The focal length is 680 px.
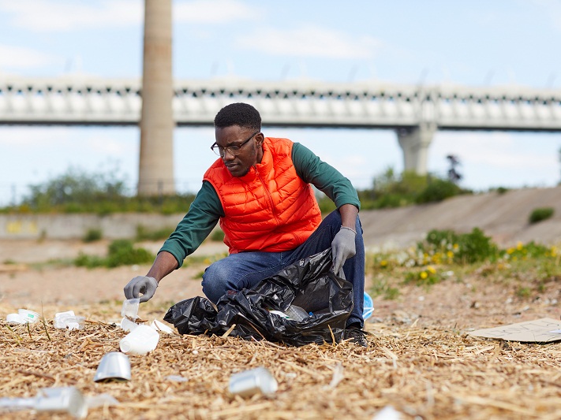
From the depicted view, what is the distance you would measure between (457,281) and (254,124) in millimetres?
4779

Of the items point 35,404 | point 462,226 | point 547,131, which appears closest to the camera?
point 35,404

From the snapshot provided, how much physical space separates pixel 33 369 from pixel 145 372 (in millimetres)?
563

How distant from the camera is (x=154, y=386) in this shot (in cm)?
289

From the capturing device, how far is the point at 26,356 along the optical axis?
354cm

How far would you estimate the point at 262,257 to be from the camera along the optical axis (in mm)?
4283

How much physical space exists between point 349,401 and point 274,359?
86cm

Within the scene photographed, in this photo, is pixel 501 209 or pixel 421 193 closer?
pixel 501 209

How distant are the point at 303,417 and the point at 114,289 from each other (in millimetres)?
8130

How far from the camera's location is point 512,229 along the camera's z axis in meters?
15.4

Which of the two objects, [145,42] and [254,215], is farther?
[145,42]

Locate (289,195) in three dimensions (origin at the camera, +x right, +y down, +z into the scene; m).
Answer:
(0.06, -0.09, 4.17)

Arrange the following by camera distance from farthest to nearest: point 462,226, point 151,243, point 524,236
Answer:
point 151,243 > point 462,226 > point 524,236

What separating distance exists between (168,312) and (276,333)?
2.48 ft

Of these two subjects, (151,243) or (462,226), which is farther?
(151,243)

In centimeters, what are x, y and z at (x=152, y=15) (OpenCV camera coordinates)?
(-449, -685, 2402)

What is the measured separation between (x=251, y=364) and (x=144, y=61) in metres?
22.6

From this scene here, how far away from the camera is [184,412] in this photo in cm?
251

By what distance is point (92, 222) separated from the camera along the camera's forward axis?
79.2 feet

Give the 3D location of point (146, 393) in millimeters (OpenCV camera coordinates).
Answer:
(-545, 747, 2779)

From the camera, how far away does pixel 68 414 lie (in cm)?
248

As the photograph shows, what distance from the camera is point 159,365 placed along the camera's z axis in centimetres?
326

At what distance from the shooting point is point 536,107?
44219 millimetres
